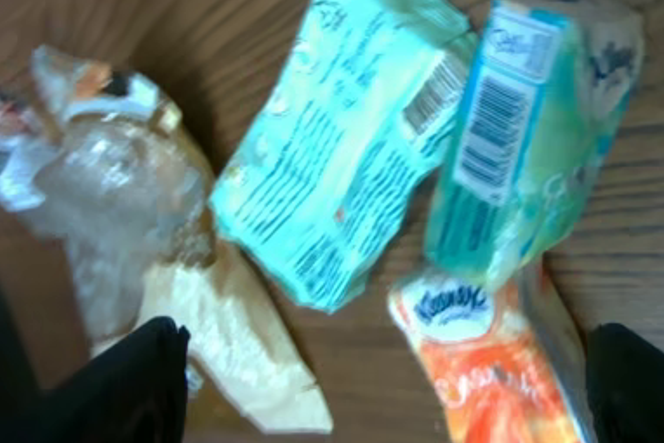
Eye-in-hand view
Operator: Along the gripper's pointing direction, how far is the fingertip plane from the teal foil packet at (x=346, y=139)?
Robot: 4.2 inches
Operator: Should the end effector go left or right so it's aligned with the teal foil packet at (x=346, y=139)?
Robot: left
